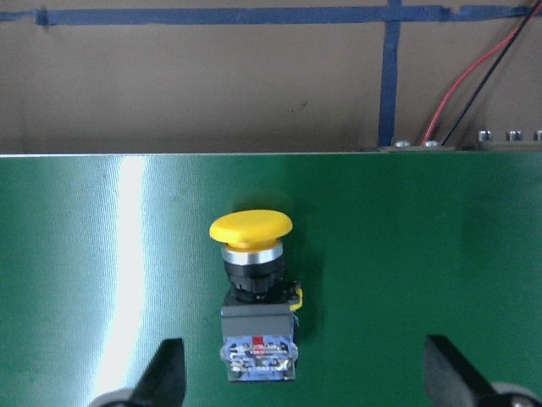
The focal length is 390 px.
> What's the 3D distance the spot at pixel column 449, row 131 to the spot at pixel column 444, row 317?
Estimated: 4.8in.
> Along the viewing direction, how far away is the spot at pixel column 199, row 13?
Depth: 10.3in.
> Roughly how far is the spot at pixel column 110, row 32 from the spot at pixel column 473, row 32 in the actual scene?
They're about 9.4in apart.
